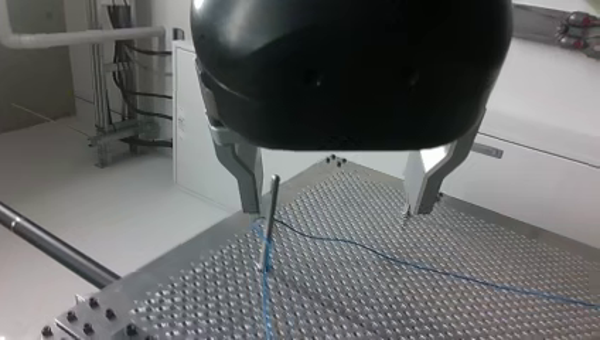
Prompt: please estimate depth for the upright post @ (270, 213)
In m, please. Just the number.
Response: 0.59

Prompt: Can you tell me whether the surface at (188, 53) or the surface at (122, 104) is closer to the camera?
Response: surface at (188, 53)

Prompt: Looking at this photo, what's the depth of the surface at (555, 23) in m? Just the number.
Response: 1.29

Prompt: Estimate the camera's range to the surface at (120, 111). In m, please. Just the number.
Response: 2.25

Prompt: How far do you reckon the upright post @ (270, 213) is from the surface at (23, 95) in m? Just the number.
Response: 2.37

